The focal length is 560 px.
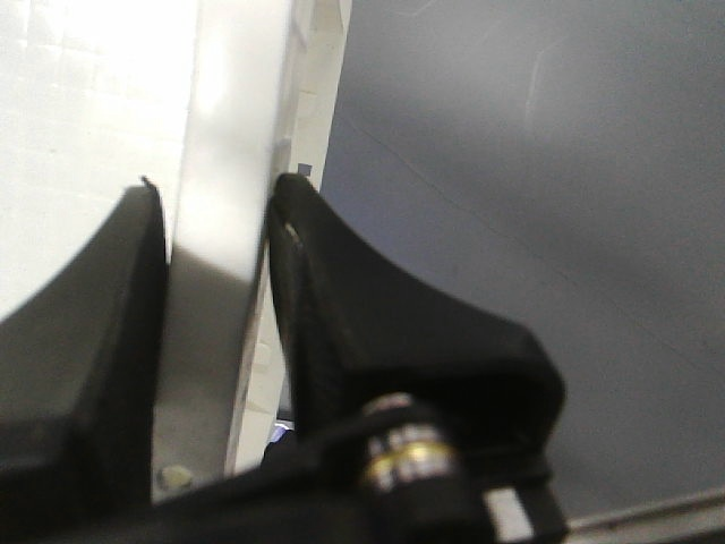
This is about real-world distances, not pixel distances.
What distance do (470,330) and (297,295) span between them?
0.03 metres

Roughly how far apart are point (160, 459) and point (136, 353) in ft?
0.12

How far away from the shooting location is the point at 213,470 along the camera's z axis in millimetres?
113

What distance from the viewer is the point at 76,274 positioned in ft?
0.28

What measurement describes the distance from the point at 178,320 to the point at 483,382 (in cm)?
6.6

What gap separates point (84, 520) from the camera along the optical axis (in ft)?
0.20

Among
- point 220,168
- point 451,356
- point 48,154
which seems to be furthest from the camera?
point 48,154

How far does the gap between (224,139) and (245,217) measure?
0.048 ft

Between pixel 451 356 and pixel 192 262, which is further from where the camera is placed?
pixel 192 262

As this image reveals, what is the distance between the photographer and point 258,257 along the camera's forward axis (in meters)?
0.11

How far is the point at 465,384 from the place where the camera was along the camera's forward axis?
63 millimetres

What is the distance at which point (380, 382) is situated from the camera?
2.42 inches

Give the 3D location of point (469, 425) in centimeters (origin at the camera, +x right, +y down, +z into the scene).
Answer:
(1.3, 2.0, 6.7)

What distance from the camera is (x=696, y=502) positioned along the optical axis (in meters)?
0.06

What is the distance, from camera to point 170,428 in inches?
4.30

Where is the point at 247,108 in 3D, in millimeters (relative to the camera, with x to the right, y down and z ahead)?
(-21, -26, 102)

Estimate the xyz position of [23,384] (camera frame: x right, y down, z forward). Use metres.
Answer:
(-0.037, 0.014, 0.062)

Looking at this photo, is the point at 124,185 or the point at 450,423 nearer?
the point at 450,423

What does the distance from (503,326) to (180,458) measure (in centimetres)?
7.4

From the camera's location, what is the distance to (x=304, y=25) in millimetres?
116

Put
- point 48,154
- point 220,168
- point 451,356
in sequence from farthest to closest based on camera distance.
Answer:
point 48,154, point 220,168, point 451,356

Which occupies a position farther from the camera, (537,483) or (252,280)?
(252,280)
